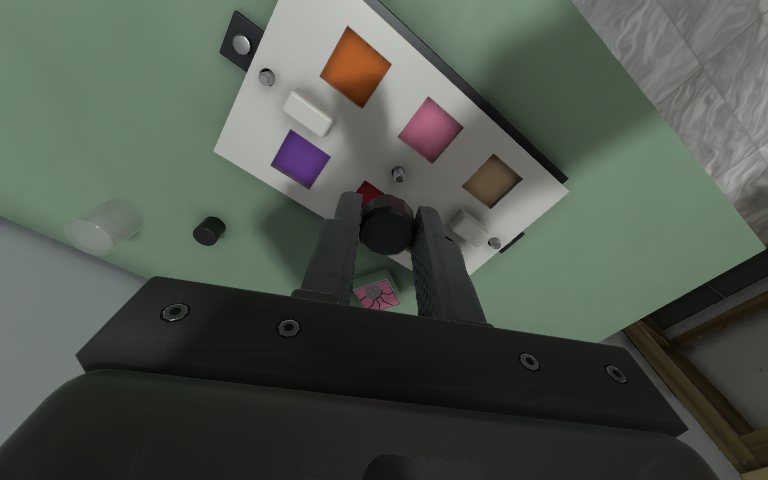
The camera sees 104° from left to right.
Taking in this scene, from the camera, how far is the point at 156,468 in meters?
0.04

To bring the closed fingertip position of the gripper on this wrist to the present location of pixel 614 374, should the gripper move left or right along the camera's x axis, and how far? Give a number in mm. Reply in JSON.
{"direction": "right", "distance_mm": 49}

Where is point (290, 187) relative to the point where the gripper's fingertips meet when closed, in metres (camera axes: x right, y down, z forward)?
(-0.059, -0.020, 0.033)

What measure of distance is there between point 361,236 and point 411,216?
0.03m

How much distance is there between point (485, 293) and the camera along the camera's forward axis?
0.900ft

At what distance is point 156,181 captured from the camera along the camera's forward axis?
214mm

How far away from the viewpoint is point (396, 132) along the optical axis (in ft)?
0.55

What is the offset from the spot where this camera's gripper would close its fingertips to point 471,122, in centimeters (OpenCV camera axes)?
(4.6, -5.2, 1.1)

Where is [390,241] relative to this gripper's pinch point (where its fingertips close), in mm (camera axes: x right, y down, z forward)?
(2, 13, -11)

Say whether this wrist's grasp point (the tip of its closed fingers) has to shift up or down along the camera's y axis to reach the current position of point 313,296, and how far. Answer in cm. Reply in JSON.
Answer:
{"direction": "down", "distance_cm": 2.7}

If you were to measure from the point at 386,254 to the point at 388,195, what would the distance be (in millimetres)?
28

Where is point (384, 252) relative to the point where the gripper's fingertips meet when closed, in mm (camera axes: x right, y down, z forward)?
(-1, 18, -7)

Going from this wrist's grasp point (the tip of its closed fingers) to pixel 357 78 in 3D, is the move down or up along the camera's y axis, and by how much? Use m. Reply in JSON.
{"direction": "up", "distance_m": 0.072}

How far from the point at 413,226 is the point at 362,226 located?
0.02m

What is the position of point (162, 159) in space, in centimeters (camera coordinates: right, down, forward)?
(-15.1, -5.5, 20.5)

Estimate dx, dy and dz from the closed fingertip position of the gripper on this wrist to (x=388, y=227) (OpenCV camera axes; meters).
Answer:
(0.001, 0.006, -0.015)

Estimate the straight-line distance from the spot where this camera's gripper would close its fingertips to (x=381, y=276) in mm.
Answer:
108

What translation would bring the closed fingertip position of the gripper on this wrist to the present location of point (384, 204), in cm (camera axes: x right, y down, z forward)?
(-0.1, -0.4, -1.7)

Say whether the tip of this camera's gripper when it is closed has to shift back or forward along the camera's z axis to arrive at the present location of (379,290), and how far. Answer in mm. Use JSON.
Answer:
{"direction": "forward", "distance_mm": 101}

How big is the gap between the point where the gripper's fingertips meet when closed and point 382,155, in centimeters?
4.3
